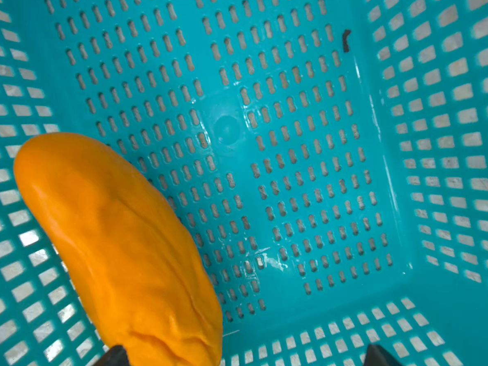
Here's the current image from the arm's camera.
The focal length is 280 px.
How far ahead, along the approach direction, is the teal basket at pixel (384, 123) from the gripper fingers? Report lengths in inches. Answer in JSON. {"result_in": 4.8}
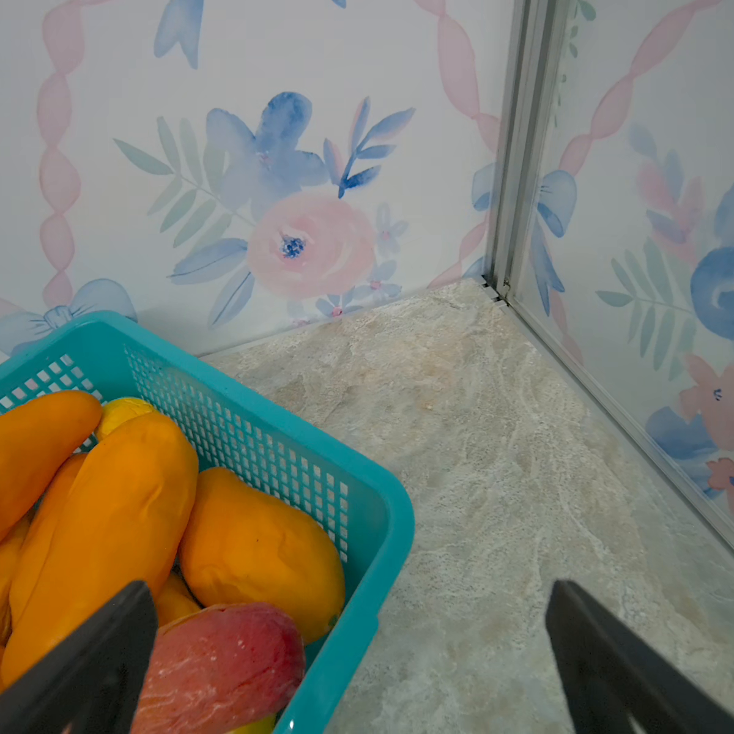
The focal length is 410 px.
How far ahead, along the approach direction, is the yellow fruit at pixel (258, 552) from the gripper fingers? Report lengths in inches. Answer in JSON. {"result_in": 4.7}
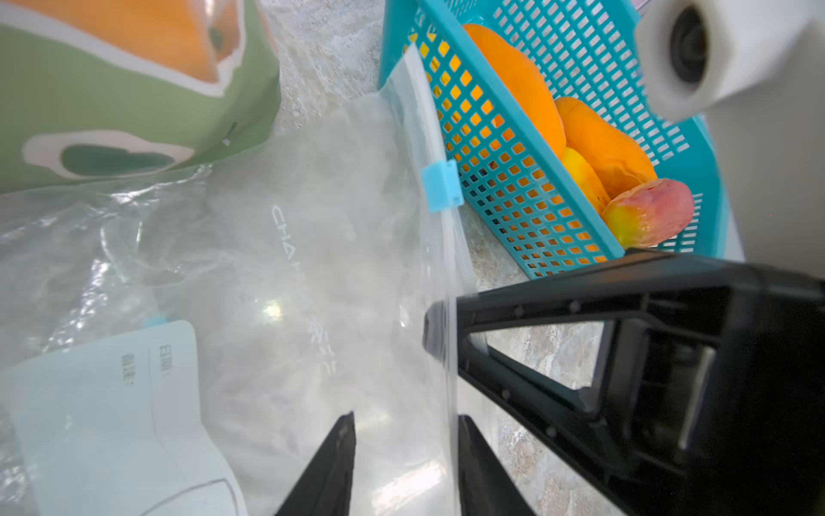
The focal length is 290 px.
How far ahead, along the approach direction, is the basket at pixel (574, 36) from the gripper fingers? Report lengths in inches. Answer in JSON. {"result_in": 12.9}
